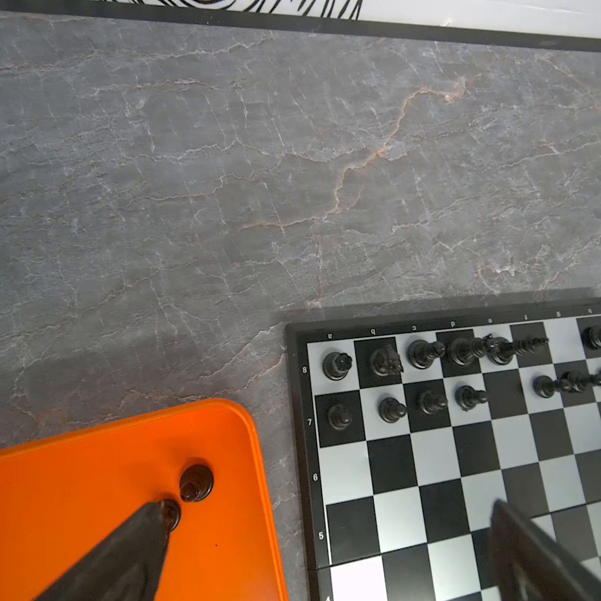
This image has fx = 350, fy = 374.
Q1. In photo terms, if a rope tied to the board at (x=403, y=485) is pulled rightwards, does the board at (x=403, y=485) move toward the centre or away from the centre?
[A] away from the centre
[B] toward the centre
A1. [A]

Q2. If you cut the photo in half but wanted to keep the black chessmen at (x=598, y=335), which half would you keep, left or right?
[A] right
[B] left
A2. [A]

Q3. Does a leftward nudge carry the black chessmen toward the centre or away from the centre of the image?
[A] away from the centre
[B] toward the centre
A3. [B]

